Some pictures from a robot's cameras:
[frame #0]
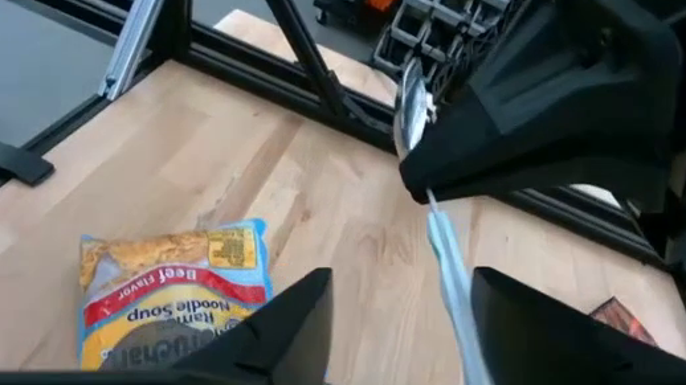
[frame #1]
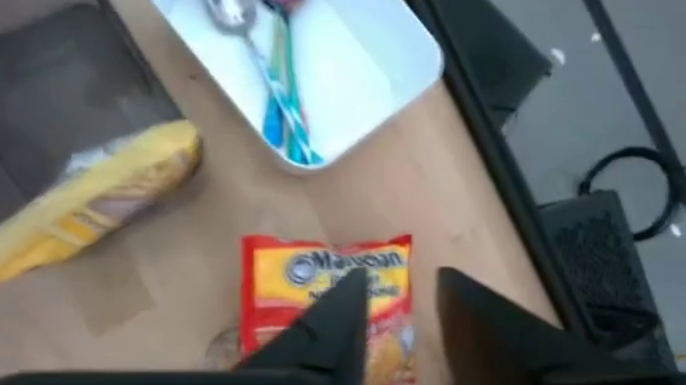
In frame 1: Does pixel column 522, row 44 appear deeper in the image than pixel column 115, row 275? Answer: yep
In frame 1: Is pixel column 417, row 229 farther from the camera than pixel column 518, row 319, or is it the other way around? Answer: pixel column 417, row 229
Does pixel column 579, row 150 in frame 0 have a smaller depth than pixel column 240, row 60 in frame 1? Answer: yep
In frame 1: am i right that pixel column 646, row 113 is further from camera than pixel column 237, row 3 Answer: yep
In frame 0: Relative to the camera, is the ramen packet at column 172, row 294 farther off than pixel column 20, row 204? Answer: nope
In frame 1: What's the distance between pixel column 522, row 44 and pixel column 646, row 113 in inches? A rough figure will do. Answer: 38 inches
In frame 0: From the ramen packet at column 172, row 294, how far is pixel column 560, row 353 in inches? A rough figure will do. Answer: 11 inches
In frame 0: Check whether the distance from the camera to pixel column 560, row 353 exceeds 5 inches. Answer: nope
